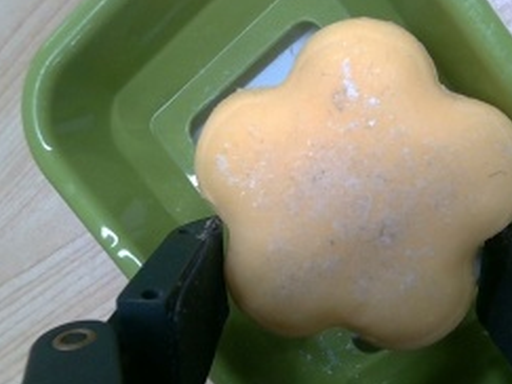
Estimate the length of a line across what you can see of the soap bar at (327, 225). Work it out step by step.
Actual span ≈ 5.0 cm
Endpoints: (251, 314), (446, 89)
Span in pixels = √((446 − 251)² + (314 − 89)²) = 298 px
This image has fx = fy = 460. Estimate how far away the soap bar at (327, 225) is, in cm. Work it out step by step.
Depth = focal length × actual span / span in pixels = 460 × 5.0 / 298 = 7.7 cm
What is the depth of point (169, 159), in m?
0.120
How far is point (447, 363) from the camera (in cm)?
11.9
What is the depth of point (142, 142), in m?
0.118
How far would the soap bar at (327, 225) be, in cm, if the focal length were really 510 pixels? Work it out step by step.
Depth = focal length × actual span / span in pixels = 510 × 5.0 / 298 = 8.6 cm
